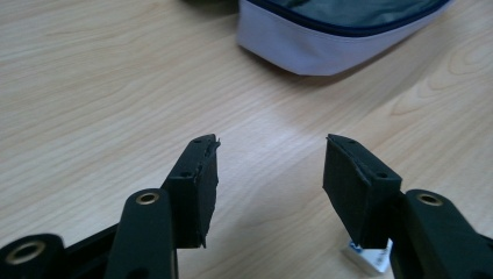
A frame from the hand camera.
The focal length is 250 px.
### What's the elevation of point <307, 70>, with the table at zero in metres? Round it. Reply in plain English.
Measured up from the table, point <307, 70> is at 0.02 m.

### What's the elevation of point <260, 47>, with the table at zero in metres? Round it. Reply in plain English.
Point <260, 47> is 0.02 m above the table.

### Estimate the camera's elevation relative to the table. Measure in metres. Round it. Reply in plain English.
The lens's height over the table is 0.13 m.

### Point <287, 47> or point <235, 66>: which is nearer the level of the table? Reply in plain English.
The one that's lower is point <235, 66>.

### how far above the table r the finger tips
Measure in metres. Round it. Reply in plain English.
To bring its tips level with the table, the hand must descend 0.03 m.

